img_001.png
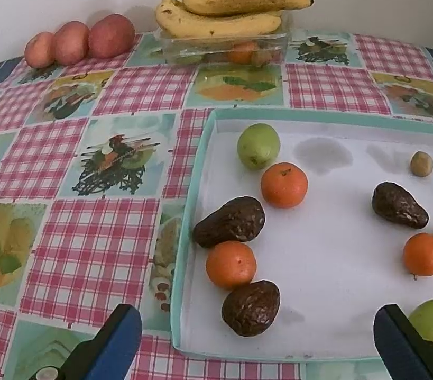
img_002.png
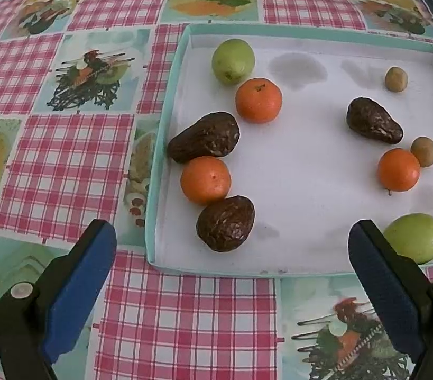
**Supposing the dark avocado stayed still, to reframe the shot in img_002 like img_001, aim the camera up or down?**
up

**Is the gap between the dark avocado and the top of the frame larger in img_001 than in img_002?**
yes

